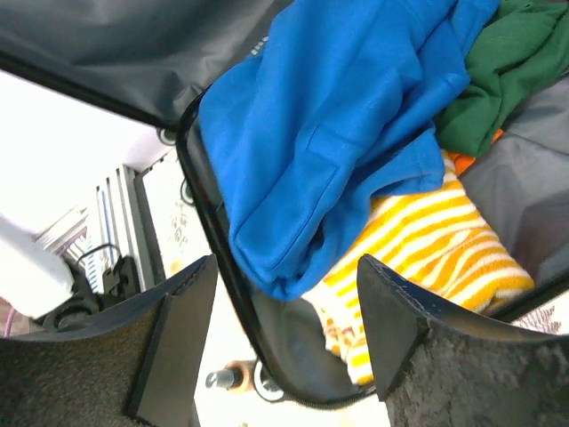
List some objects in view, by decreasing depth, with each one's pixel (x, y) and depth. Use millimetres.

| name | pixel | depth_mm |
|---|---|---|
| black fabric bin | [152, 62] | 474 |
| orange cloth | [462, 162] | 329 |
| yellow striped cloth | [439, 241] | 300 |
| green cloth | [524, 50] | 297 |
| blue cloth | [334, 113] | 270 |

